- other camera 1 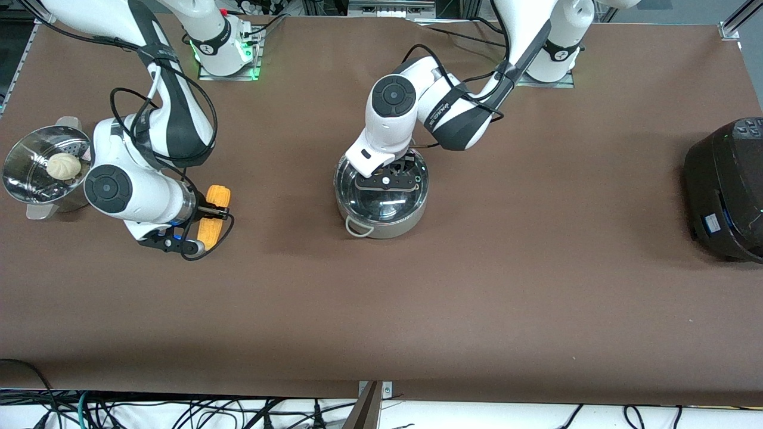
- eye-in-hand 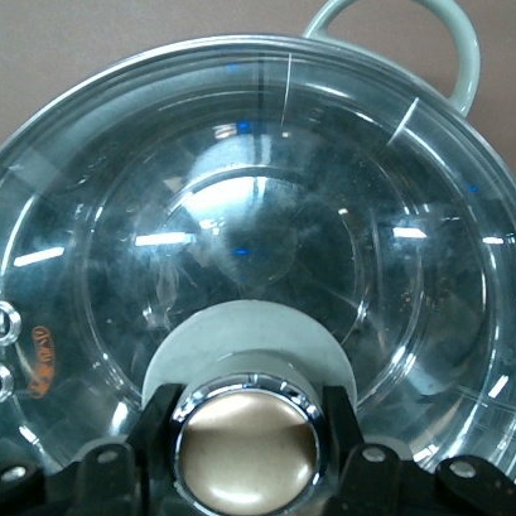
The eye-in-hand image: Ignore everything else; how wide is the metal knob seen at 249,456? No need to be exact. 38 mm
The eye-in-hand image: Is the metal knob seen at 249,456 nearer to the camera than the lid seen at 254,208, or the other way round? the metal knob
